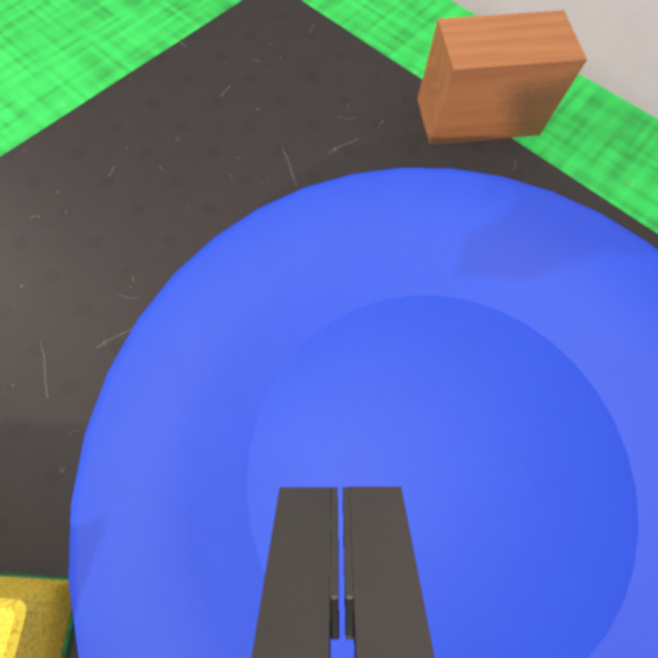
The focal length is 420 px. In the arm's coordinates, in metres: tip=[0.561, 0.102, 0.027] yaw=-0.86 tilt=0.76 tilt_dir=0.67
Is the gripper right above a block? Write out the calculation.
Block: pixel (497, 75)
Where the gripper would land if lowered vertically: (333, 498)
Offset right in the image ≈ 0.076 m
Offset up in the image ≈ 0.182 m
Image right, in the arm's axes = (cos(yaw), sin(yaw)) = (cos(-0.86), sin(-0.86)) = (0.652, -0.758)
Image up, in the arm's axes = (-sin(yaw), cos(yaw)) = (0.758, 0.652)
Move = offset right × image right + offset up × image up = 0.076 × (0.652, -0.758) + 0.182 × (0.758, 0.652) = (0.188, 0.061) m
Target = tip + move = (0.561, 0.102) + (0.188, 0.061) = (0.749, 0.163) m
Length of the move = √(0.188² + 0.061²) = 0.198 m
Lined up (within 0.02 m)? 0.198 ≥ 0.02, so no
